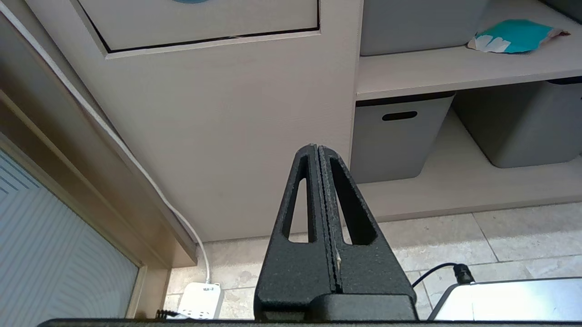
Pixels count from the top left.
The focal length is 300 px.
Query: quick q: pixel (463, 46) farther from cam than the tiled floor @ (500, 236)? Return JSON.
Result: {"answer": false}
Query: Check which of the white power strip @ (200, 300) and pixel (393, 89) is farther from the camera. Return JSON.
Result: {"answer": "white power strip @ (200, 300)"}
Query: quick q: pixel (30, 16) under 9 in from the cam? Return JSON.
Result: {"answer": false}
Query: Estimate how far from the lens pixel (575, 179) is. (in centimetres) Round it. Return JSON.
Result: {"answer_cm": 82}
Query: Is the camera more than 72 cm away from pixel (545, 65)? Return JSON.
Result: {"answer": false}
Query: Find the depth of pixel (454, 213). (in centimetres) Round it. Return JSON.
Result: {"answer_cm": 83}
